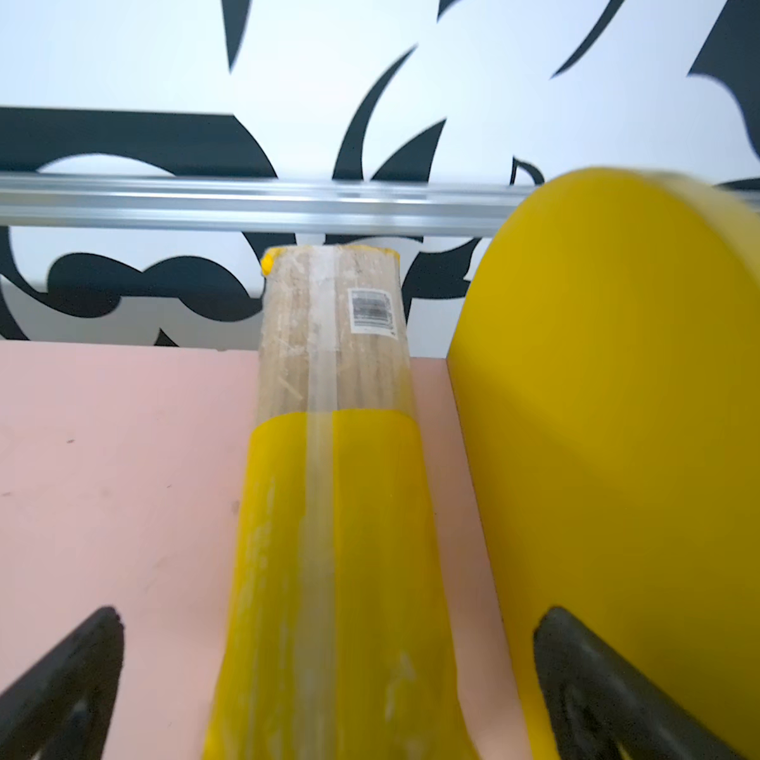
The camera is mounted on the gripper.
Robot, how far are your fingertips from the yellow-ended spaghetti bag at pixel (330, 460)? [cm] Format: JSON
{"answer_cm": 7.2}
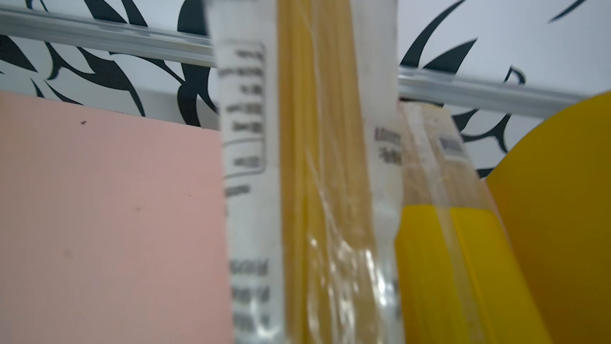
Robot, how far are your fingertips from the yellow-ended bag at pixel (446, 233)? [cm] Format: JSON
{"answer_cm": 9.5}
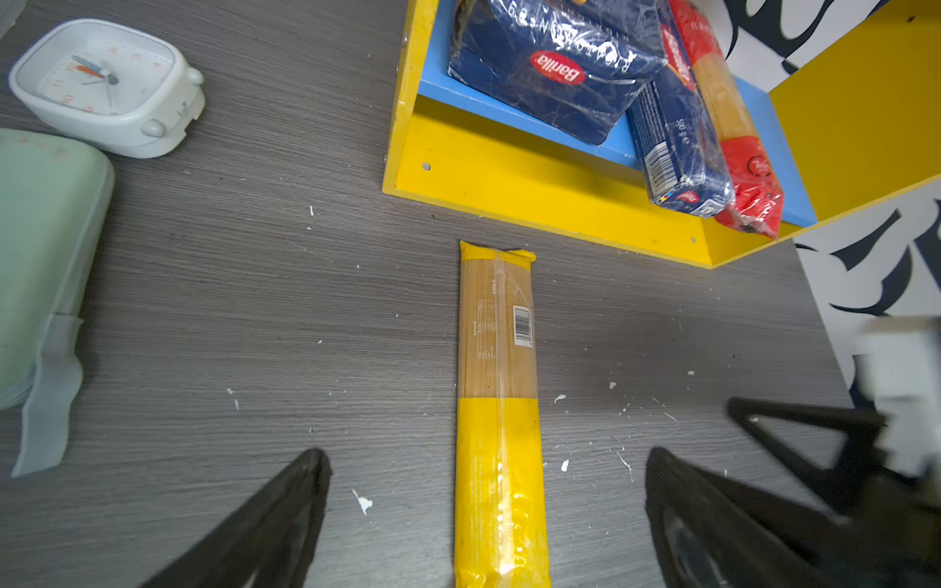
Robot, how far are your fingertips from the white alarm clock at pixel (107, 86)? [cm] Format: JSON
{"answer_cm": 37.4}
